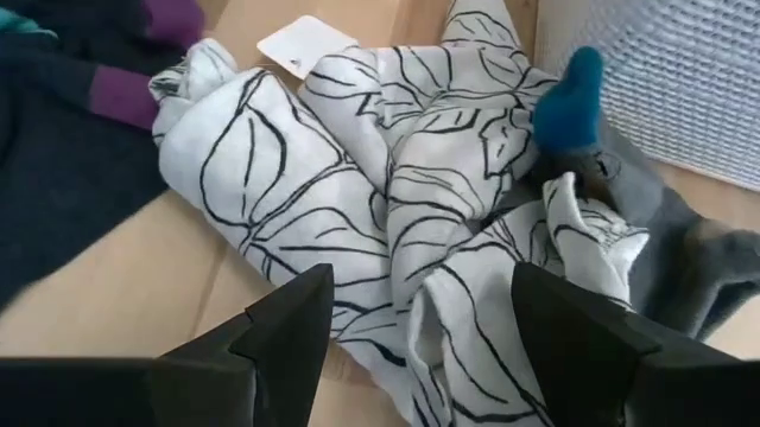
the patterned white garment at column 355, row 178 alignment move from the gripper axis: Left 0.8 inches / up 0.8 inches.
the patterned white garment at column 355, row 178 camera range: 5.5 inches.
